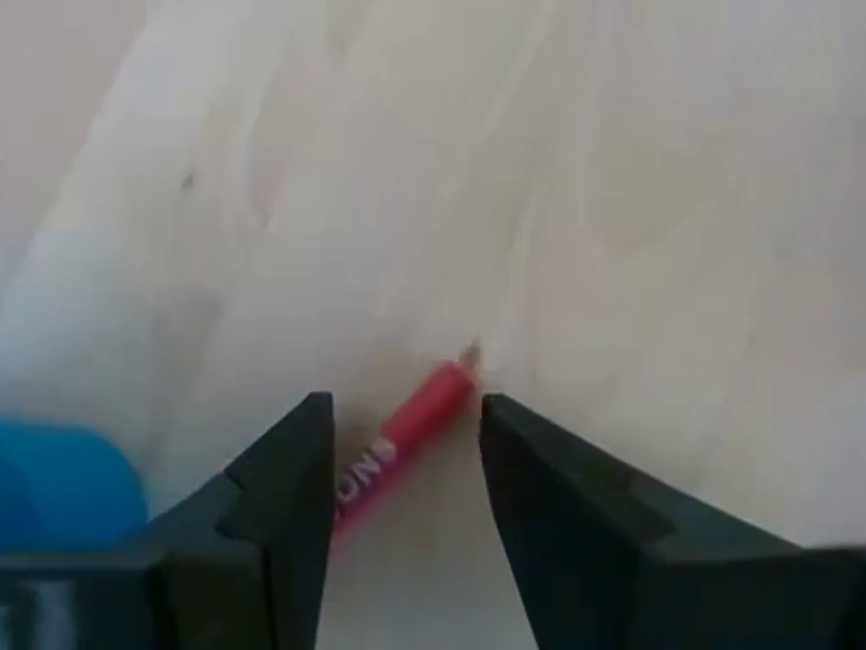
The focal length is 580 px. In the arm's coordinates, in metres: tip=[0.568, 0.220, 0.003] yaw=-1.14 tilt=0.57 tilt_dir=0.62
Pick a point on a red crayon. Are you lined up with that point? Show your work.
Red crayon: pixel (417, 423)
Where the gripper would land: (407, 420)
Gap right in the image ≈ 0.002 m
Gap up in the image ≈ 0.000 m
Image right, in the arm's axes = (cos(yaw), sin(yaw)) = (cos(-1.14), sin(-1.14)) = (0.418, -0.909)
Image up, in the arm's axes = (-sin(yaw), cos(yaw)) = (0.909, 0.418)
Move = gap right × image right + gap up × image up = 0.002 × (0.418, -0.909) + 0.000 × (0.909, 0.418) = (0.001, -0.002) m
New position = tip + move = (0.568, 0.220) + (0.001, -0.002) = (0.569, 0.218) m
Length of the move = √(0.001² + (-0.002)²) = 0.002 m
Lined up (within 0.02 m)? 0.002 < 0.02, so yes
